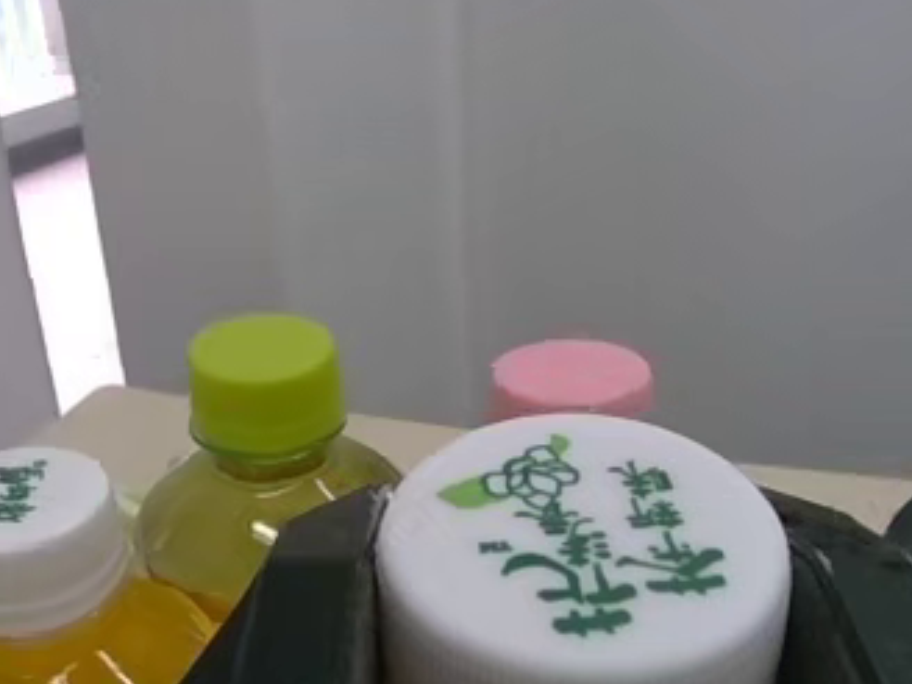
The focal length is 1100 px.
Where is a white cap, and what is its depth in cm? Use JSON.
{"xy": [582, 571], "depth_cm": 7.9}
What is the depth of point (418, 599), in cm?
7.8
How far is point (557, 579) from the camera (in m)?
0.078
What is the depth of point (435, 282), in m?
0.983
